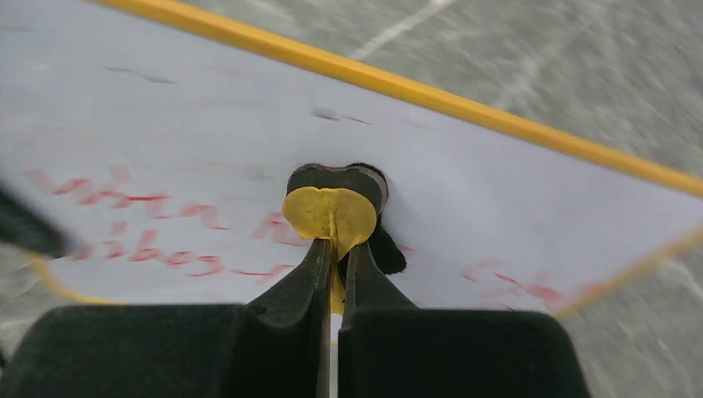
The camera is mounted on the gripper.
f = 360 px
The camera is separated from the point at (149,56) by 12.1 centimeters.
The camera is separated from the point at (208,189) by 15.3 centimeters.
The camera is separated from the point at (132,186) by 15.4 centimeters.
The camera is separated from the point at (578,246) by 17.6 centimeters.
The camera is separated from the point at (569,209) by 16.1 centimeters.
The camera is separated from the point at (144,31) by 11.7 centimeters.
